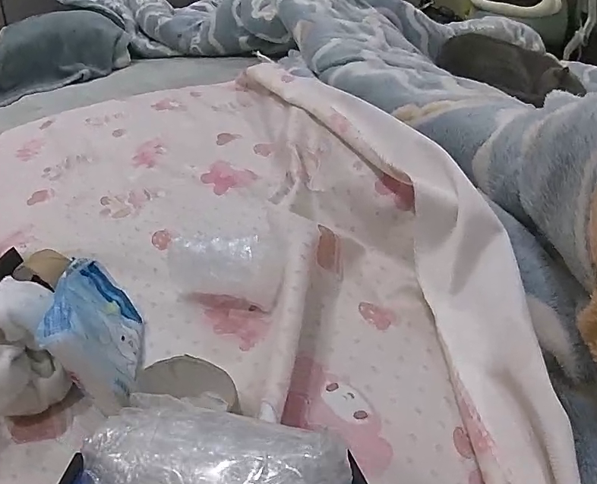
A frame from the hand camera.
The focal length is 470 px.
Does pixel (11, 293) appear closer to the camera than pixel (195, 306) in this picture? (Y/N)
Y

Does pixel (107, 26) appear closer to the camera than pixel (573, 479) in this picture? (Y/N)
N

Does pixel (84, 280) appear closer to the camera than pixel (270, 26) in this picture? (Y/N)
Y

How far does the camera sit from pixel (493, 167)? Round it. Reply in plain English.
Pixel (493, 167) sits about 11 inches away.

